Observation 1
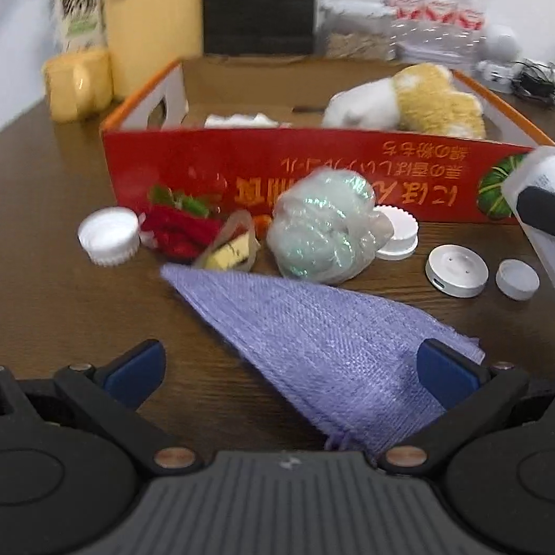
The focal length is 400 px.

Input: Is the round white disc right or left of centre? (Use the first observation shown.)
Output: right
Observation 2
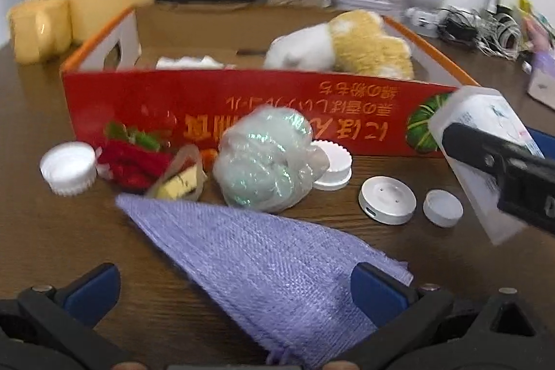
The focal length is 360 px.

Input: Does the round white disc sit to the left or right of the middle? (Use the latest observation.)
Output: right
